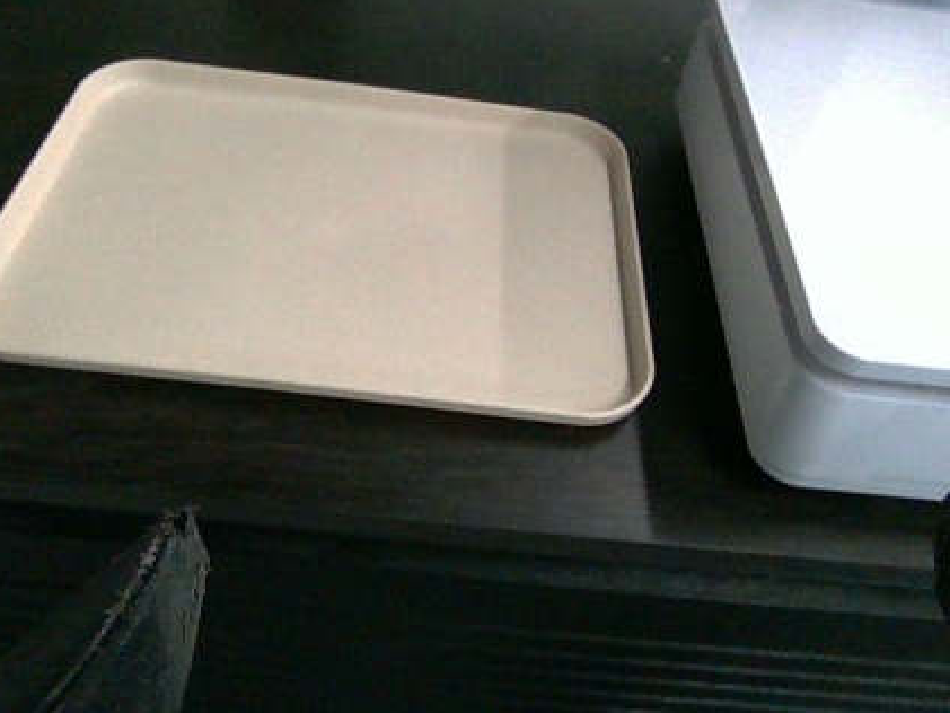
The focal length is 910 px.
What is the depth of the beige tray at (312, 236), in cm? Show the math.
Actual span ~ 30.2 cm
Opposite edges: (7, 202), (640, 273)
Span in pixels = sqrt((640 - 7)**2 + (273 - 202)**2) = 637 px
Depth = focal length * actual span / span in pixels = 910 * 30.2 / 637 = 43.1 cm
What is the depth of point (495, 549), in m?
0.356
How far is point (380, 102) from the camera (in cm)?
52.6
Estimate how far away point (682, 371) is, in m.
0.419
